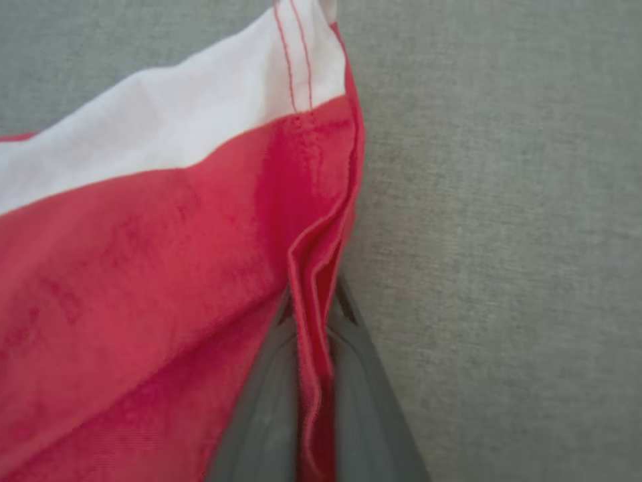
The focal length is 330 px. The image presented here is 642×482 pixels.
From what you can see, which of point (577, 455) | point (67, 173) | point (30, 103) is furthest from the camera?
point (30, 103)

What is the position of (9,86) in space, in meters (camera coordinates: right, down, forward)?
(-0.129, -0.064, 0.138)

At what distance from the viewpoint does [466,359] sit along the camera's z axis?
0.090 metres

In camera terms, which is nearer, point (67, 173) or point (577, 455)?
point (577, 455)

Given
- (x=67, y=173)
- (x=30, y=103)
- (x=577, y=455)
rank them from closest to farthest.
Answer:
(x=577, y=455)
(x=67, y=173)
(x=30, y=103)

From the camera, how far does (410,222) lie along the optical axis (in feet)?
0.336

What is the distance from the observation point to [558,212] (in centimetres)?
9.9

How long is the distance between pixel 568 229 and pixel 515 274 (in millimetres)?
22

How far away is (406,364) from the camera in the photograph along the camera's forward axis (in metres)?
0.092

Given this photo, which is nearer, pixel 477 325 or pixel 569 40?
pixel 477 325

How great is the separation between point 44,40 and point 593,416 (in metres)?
0.244

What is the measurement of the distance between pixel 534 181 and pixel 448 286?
44mm

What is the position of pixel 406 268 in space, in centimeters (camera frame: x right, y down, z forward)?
(2.6, 0.8, 9.9)

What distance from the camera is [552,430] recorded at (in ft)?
0.273

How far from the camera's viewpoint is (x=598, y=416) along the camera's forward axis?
0.271 ft

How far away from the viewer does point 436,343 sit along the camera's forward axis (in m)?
0.092

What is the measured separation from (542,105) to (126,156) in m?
0.140

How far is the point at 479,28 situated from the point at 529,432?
13.7 cm

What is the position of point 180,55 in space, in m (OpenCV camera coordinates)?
(-0.054, -0.072, 0.133)

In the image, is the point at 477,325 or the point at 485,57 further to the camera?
the point at 485,57

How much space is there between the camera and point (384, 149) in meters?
0.111

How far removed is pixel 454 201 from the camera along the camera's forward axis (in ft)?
0.338

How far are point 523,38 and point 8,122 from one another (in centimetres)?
19.9
